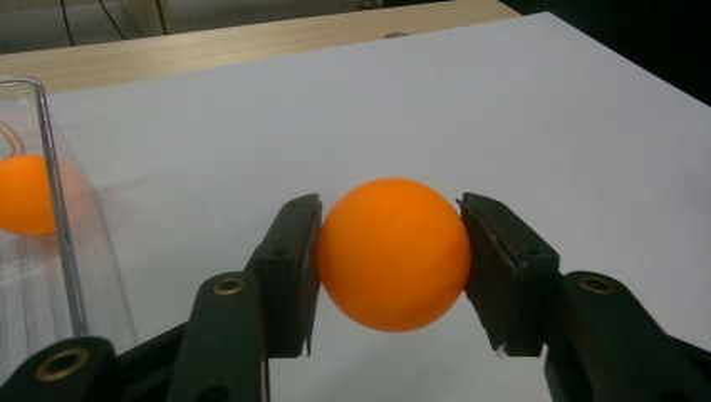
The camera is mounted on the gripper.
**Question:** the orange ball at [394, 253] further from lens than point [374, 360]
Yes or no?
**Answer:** no

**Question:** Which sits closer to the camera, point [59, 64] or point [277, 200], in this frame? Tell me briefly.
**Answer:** Measured from the camera, the closer of point [59, 64] and point [277, 200] is point [277, 200].

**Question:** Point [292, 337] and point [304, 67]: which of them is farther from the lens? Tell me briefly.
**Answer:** Measured from the camera, the farther of point [292, 337] and point [304, 67] is point [304, 67].

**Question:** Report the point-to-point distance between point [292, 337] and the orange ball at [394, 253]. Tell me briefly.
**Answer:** Going straight from point [292, 337] to the orange ball at [394, 253] covers 0.027 m.

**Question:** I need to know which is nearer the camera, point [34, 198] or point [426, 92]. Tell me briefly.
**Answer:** Between point [34, 198] and point [426, 92], the lens is nearest to point [34, 198].

